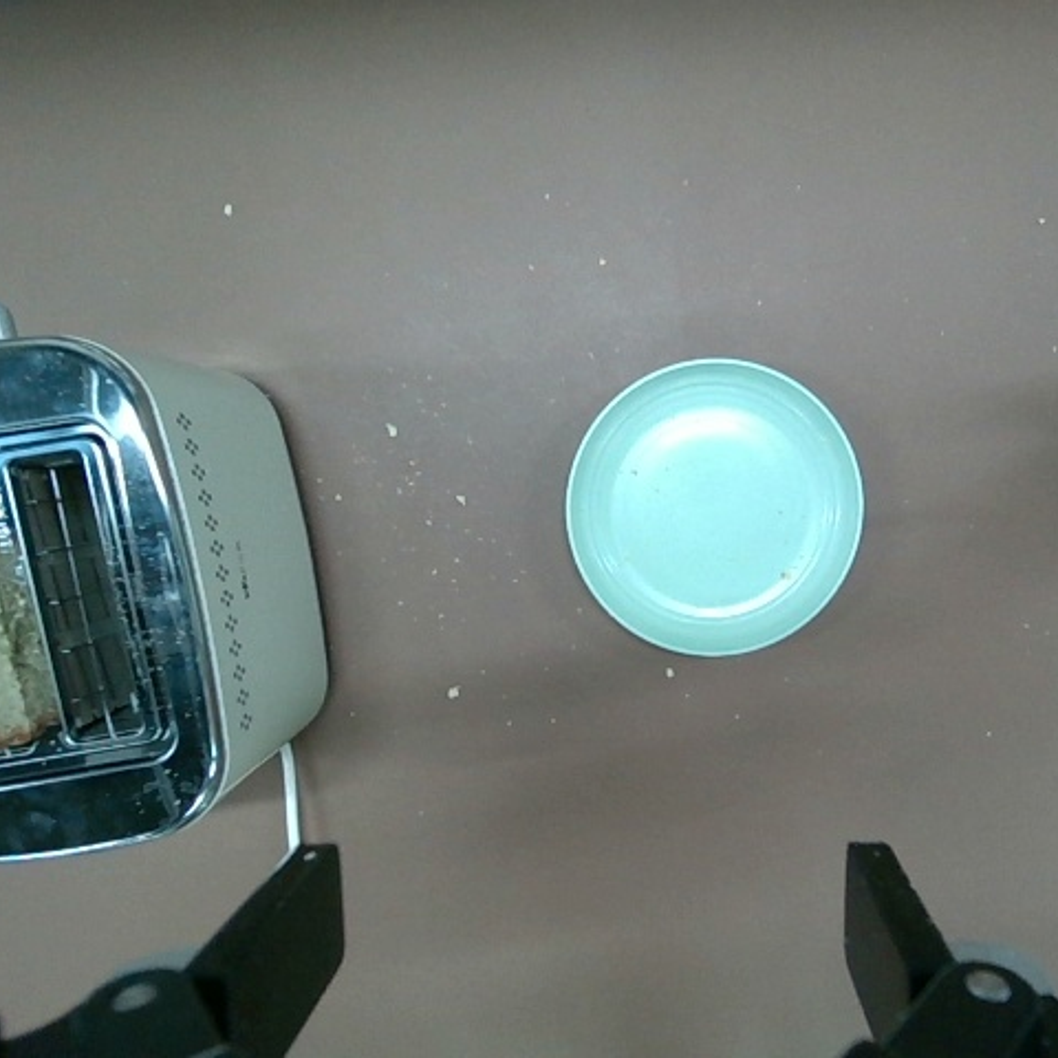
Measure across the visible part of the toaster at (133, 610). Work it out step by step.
Physical span ≈ 23.5 cm
Edges: (133, 355), (133, 840)
Span in pixels = 840 − 355 = 485 px
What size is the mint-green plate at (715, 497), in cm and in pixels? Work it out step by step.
Physical span ≈ 19.9 cm
Edges: (715, 360), (715, 655)
Span in pixels = 655 − 360 = 295 px
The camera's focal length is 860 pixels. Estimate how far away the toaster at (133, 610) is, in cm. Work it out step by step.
Distance from the camera = focal length × physical span ÷ span in pixels = 860 × 23.5 ÷ 485 = 41.7 cm
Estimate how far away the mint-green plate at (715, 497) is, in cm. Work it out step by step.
Distance from the camera = focal length × physical span ÷ span in pixels = 860 × 19.9 ÷ 295 = 58.0 cm
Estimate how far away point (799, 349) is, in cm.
58.7
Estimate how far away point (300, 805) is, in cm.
59.9
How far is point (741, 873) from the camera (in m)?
0.618
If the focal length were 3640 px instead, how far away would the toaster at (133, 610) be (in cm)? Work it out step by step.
Distance from the camera = focal length × physical span ÷ span in pixels = 3640 × 23.5 ÷ 485 = 176.4 cm
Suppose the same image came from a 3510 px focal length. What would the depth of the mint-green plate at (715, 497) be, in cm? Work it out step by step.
Distance from the camera = focal length × physical span ÷ span in pixels = 3510 × 19.9 ÷ 295 = 236.8 cm
